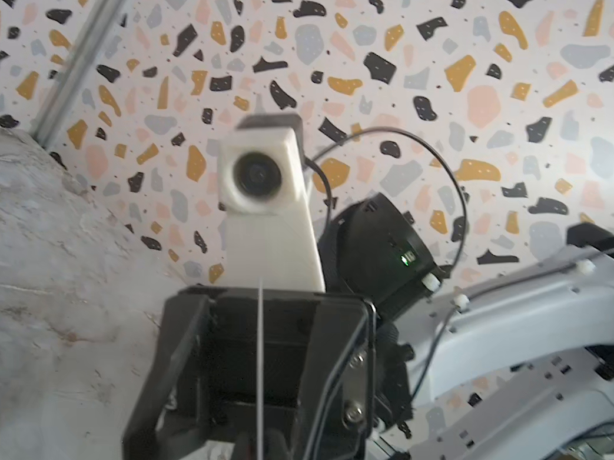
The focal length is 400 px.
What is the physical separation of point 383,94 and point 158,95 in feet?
1.295

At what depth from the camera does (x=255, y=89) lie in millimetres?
680

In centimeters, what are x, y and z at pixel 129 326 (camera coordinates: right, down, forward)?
(-23.1, 11.7, 48.9)

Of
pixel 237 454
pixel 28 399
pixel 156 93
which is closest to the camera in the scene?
pixel 237 454

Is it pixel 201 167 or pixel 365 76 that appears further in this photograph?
pixel 201 167

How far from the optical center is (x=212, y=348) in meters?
0.178

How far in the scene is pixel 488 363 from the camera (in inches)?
12.43

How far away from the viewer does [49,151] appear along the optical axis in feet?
2.366

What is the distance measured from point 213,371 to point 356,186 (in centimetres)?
54.7

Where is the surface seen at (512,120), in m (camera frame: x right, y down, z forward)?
(0.311, -0.158, 0.659)

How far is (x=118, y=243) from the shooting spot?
1.998 ft

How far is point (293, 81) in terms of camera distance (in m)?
0.675

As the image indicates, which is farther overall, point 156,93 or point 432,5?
point 156,93

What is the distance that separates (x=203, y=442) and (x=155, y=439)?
0.047 meters

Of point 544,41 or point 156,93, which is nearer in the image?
point 544,41

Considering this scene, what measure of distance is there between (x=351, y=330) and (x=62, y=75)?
2.477 feet

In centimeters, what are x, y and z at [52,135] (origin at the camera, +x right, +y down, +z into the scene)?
(-49.6, -17.2, 71.6)

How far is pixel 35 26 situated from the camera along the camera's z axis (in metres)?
0.578

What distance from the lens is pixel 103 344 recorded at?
43.5cm

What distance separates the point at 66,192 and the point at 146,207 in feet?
0.491

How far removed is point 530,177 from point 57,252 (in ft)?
2.316

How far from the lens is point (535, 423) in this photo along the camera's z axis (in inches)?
14.72

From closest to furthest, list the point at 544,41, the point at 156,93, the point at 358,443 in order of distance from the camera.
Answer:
the point at 358,443
the point at 544,41
the point at 156,93
